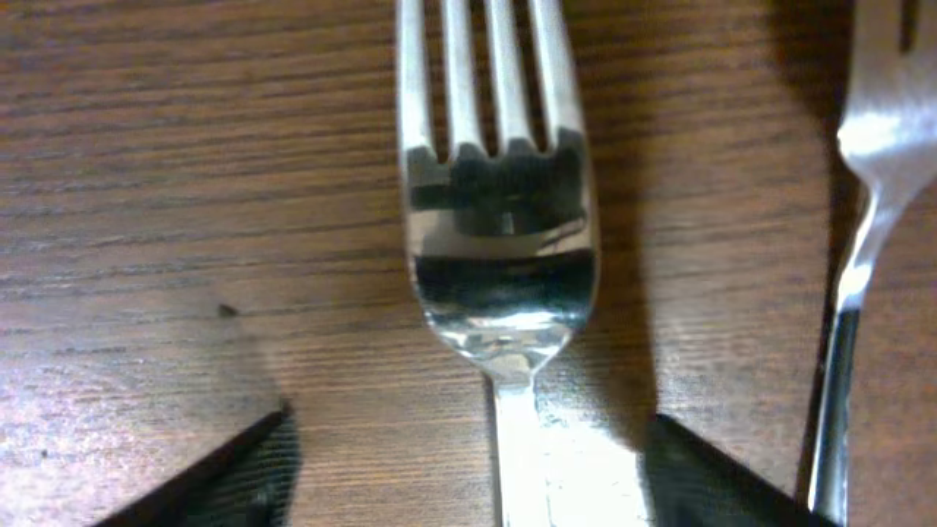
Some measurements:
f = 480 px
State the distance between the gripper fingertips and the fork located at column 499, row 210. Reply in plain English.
The Euclidean distance from the gripper fingertips to the fork located at column 499, row 210 is 5.2 cm.
